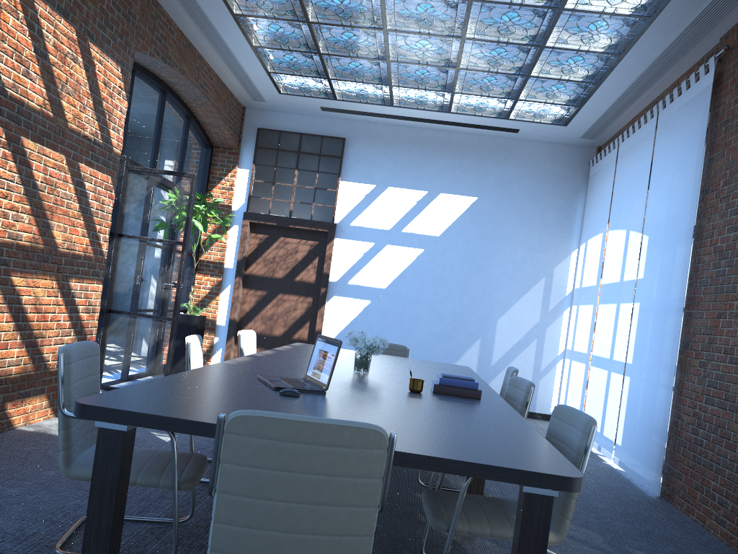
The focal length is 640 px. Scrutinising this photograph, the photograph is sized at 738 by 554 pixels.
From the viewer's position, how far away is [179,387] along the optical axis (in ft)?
9.35

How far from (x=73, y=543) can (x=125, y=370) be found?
419cm

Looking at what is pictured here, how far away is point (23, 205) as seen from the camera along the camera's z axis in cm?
460

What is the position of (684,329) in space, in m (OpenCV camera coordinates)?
(2.71, 0.23, 5.48)

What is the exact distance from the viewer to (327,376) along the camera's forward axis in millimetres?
3282

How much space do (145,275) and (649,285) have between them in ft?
17.2

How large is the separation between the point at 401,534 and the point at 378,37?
16.2 ft

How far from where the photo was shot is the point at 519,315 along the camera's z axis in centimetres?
927

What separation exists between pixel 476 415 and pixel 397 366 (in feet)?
7.26

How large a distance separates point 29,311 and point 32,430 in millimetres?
907

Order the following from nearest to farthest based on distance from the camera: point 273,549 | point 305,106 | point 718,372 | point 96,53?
1. point 273,549
2. point 718,372
3. point 96,53
4. point 305,106

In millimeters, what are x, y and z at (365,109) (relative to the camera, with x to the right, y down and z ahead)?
(-45, -2686, 8884)

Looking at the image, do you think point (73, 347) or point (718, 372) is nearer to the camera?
point (73, 347)

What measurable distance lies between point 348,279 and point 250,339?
3710 millimetres

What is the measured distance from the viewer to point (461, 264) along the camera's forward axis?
368 inches

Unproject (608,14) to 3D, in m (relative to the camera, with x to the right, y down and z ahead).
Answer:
(2.03, -2.44, 5.42)

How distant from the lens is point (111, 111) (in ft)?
18.6

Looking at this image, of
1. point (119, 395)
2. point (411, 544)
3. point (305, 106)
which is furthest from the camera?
point (305, 106)

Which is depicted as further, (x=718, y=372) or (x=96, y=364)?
(x=718, y=372)

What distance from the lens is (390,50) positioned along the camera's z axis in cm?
680

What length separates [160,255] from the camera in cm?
696

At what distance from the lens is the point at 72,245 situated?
5322mm

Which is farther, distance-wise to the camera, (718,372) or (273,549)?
(718,372)
